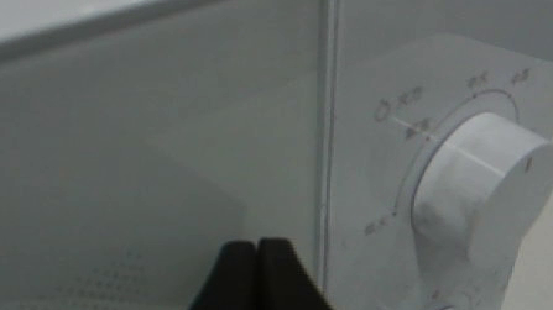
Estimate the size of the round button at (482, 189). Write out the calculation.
Real size ≈ 3.1 cm
Endpoints: (451, 245), (518, 126)
Apparent size = sqrt((518 - 451)^2 + (245 - 126)^2) = 137 px
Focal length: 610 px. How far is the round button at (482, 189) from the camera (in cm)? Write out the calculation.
Depth = focal length * real size / apparent size = 610 * 3.1 / 137 = 13.8 cm
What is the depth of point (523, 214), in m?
0.148
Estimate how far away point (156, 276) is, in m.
0.110
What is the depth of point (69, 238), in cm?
9.5
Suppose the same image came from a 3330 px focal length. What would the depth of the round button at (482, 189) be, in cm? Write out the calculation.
Depth = focal length * real size / apparent size = 3330 * 3.1 / 137 = 75.4 cm
